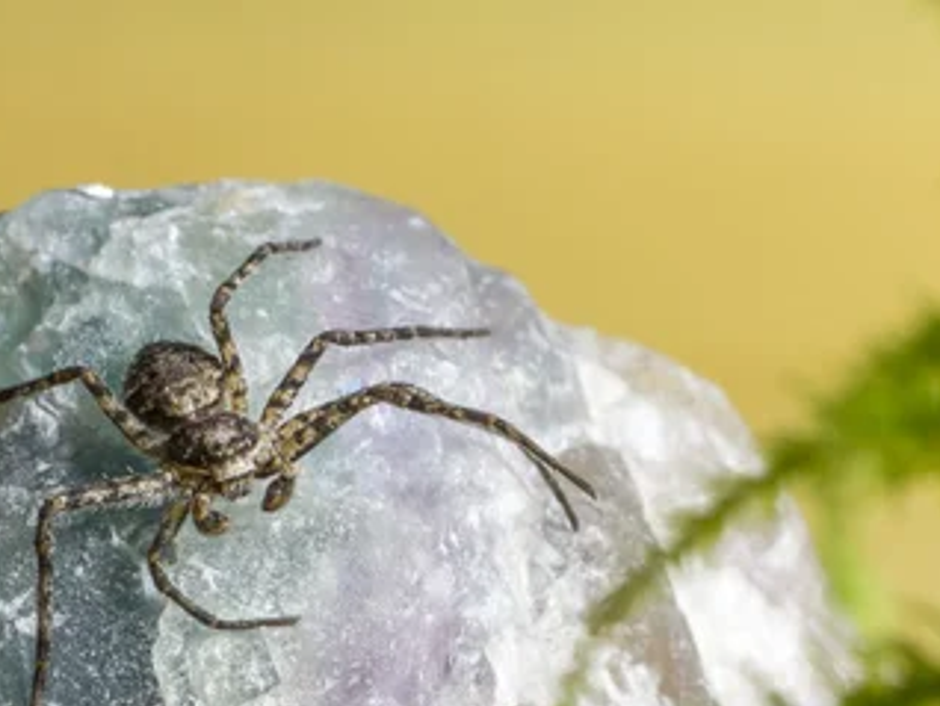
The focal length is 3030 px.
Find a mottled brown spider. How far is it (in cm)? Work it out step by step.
Pixel: (217, 447)
Opposite edges: (39, 542), (483, 329)
Apparent size = √((483 − 39)² + (542 − 329)²) = 492 px
Real size ≈ 1.8 cm
Depth = focal length × real size / apparent size = 3030 × 1.8 / 492 = 11.1 cm
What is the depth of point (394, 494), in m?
0.105
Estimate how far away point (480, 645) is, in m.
0.103
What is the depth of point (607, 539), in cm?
10.9
